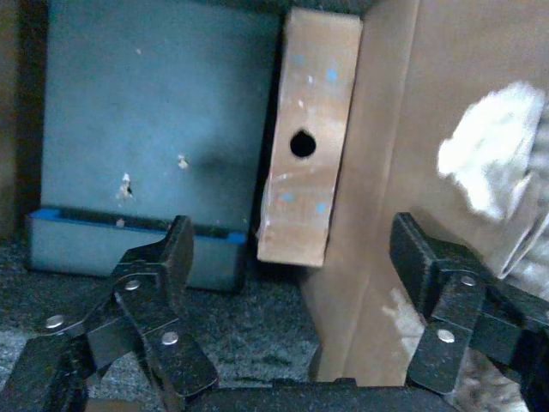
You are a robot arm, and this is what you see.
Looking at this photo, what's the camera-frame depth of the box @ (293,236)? Around 26.0 centimetres.
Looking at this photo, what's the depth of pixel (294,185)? Around 25.3 centimetres.
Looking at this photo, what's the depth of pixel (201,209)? Around 28.4 centimetres.
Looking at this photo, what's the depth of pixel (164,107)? Around 26.5 centimetres.
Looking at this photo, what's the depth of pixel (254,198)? Around 29.1 centimetres.
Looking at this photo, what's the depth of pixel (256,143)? Around 27.8 centimetres.
